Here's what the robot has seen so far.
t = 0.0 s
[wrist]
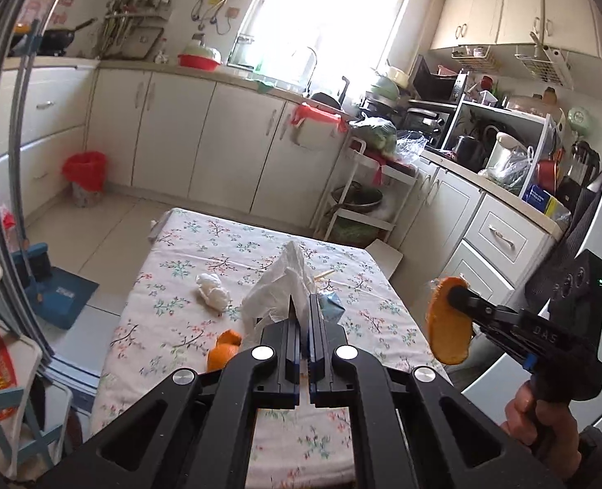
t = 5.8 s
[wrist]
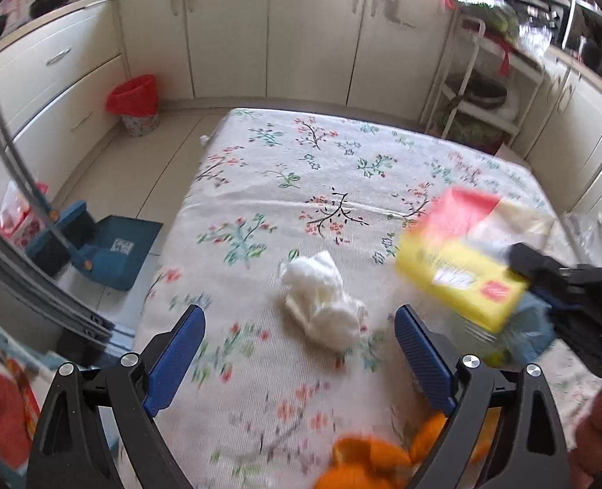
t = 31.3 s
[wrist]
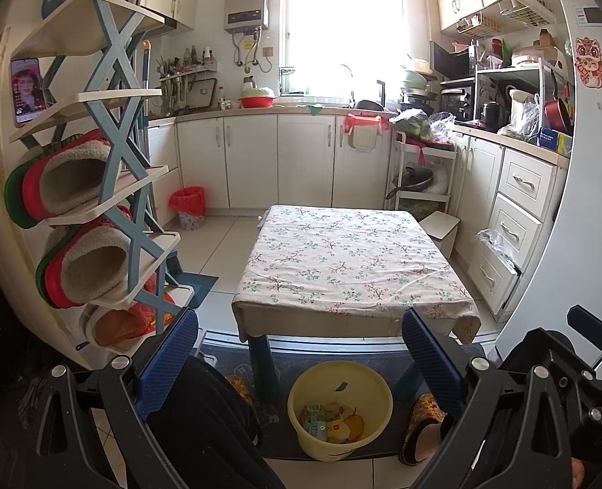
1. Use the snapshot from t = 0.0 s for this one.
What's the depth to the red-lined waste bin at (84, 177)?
The red-lined waste bin at (84, 177) is at a depth of 90.4cm.
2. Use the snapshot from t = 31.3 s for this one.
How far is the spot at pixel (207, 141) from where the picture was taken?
Relative to the camera, the spot at pixel (207, 141) sits at a depth of 156.8cm.
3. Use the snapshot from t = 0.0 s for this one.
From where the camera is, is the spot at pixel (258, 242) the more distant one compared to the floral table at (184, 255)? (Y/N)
Y.
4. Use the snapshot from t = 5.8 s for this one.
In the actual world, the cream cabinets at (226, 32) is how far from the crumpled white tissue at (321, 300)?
The crumpled white tissue at (321, 300) lies at a distance from the cream cabinets at (226, 32) of about 114.6cm.
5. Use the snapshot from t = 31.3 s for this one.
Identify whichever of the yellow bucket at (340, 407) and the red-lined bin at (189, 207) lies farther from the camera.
Between the yellow bucket at (340, 407) and the red-lined bin at (189, 207), the one lying at greater depth is the red-lined bin.
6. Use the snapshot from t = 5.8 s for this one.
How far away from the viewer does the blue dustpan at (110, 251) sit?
From the lens, the blue dustpan at (110, 251) is about 55.5cm away.
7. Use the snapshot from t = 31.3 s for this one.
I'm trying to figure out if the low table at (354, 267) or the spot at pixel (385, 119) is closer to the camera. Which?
Between the low table at (354, 267) and the spot at pixel (385, 119), the lens is nearest to the low table at (354, 267).
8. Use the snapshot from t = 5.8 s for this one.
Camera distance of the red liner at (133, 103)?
The z-distance from the camera to the red liner at (133, 103) is 79.9cm.
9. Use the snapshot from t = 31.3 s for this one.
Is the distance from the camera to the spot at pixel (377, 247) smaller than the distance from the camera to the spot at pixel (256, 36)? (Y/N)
Y.
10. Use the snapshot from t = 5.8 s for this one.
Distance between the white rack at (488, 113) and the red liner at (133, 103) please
Measured point to point, the white rack at (488, 113) and the red liner at (133, 103) are 146.8cm apart.
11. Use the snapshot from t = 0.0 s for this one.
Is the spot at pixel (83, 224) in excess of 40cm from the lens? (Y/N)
Y.
